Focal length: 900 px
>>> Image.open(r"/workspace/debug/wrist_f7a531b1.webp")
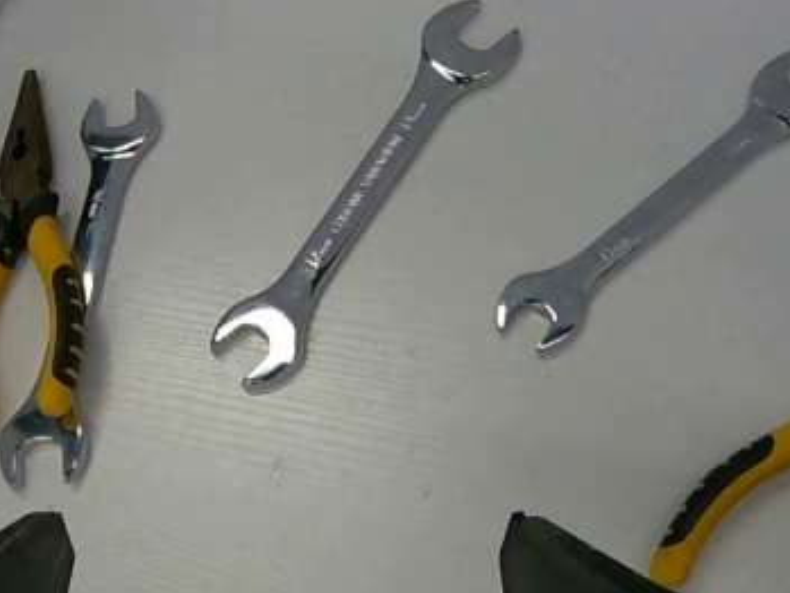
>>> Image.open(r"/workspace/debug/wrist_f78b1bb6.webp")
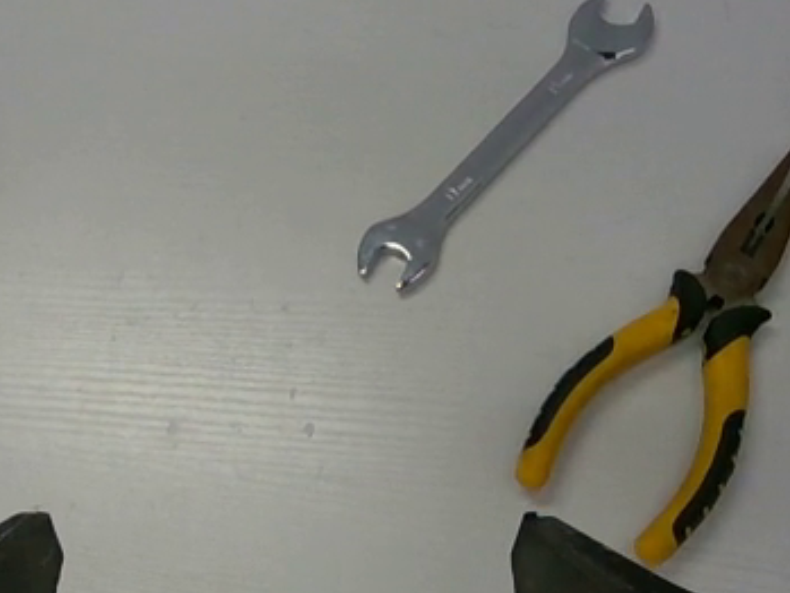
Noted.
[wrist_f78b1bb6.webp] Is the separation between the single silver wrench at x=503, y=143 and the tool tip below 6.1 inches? no
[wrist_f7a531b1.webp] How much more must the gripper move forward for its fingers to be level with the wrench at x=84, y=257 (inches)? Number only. 7.7
